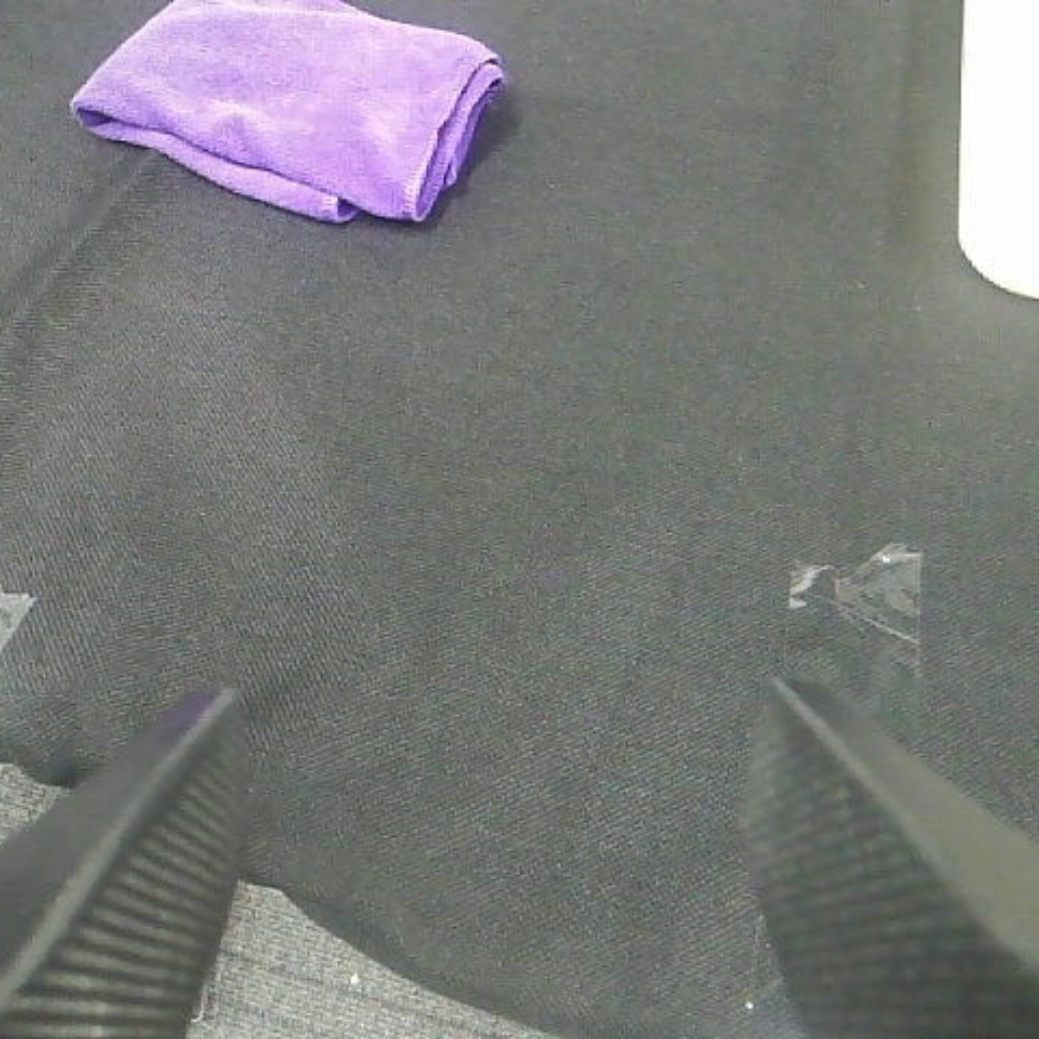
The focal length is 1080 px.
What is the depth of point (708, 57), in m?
0.554
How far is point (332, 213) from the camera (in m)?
0.481
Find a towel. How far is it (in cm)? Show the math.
Location: (301, 102)
Endpoints: (118, 50), (468, 150)
Span in pixels = sqrt((468 - 118)^2 + (150 - 50)^2) = 364 px
True span: about 17.5 cm
Distance = focal length * true span / span in pixels = 1080 * 17.5 / 364 = 51.9 cm
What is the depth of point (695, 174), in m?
0.504
